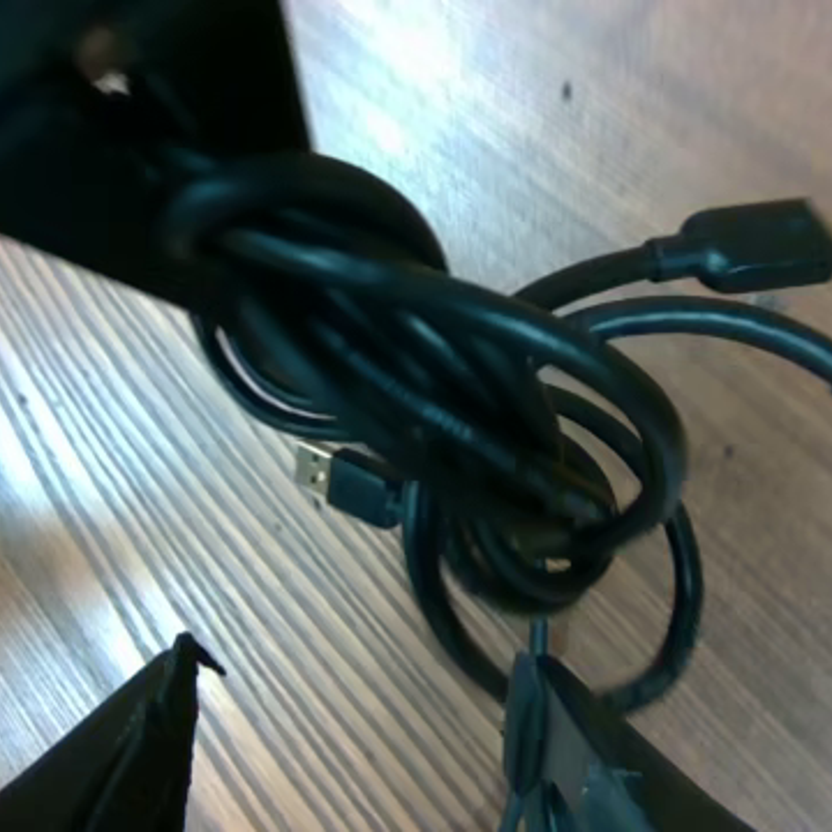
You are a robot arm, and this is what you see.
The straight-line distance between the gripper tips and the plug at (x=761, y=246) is 12.2 cm.
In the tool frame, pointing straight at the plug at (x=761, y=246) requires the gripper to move up.
